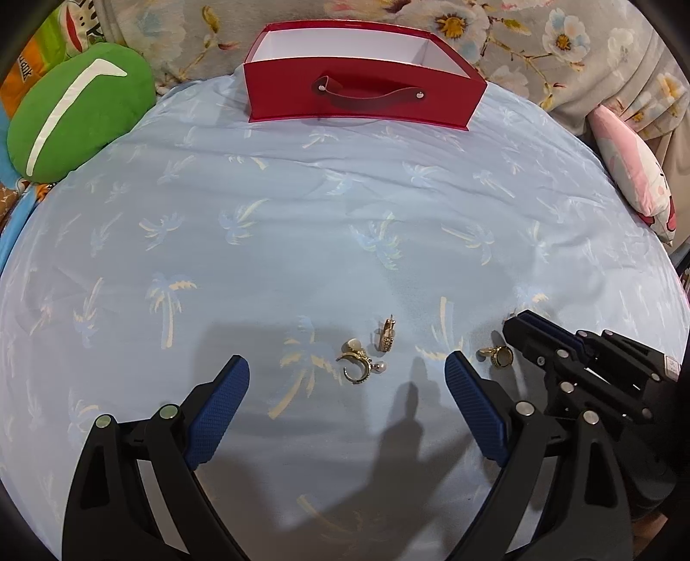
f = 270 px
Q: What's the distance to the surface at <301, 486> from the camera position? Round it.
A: about 10 cm
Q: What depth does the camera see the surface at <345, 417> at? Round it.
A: about 12 cm
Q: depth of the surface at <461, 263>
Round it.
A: about 18 cm
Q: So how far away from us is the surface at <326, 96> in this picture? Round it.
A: about 28 cm
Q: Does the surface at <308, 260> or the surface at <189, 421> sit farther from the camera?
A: the surface at <308, 260>
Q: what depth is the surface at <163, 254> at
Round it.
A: about 17 cm
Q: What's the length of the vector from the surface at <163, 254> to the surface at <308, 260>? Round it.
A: about 12 cm
